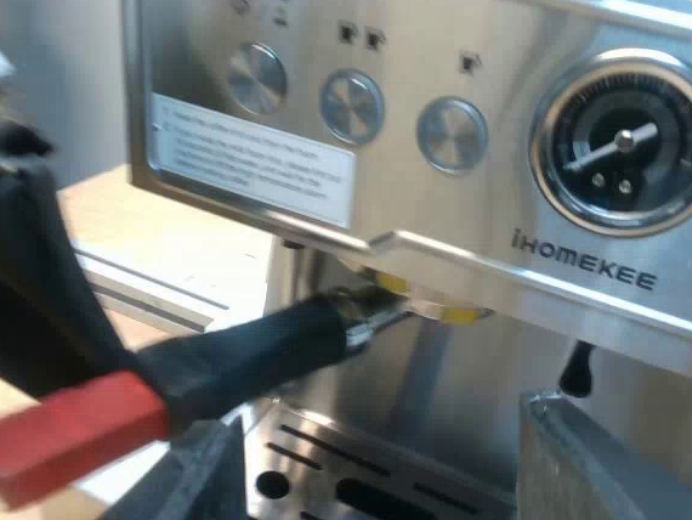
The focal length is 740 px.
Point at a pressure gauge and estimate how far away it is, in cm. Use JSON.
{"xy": [630, 143], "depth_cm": 18.9}
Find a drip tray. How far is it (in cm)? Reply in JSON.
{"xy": [334, 497], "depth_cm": 37.4}
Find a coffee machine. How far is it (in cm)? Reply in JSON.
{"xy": [515, 157], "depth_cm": 19.9}
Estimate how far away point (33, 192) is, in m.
0.208
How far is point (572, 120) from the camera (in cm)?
19.0
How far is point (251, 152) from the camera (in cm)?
23.0
